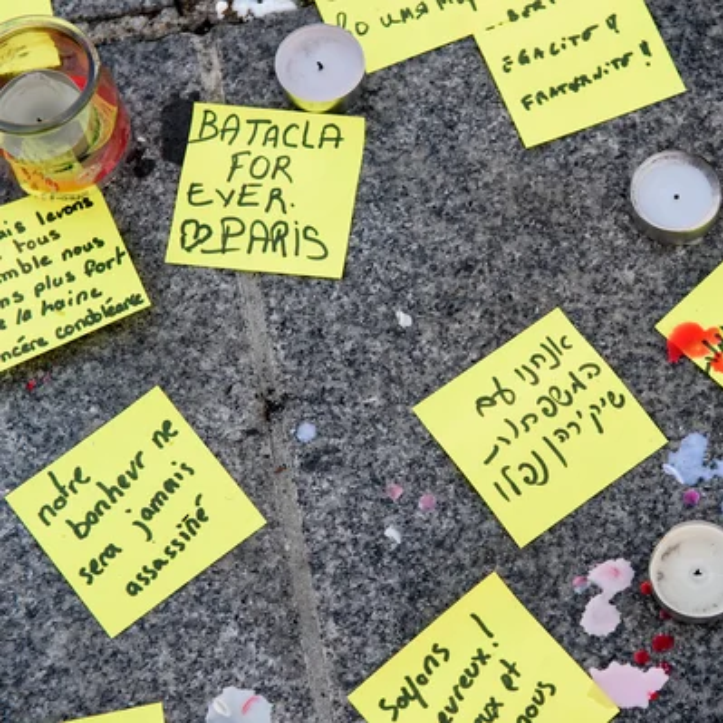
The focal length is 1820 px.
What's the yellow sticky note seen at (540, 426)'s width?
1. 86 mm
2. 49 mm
1
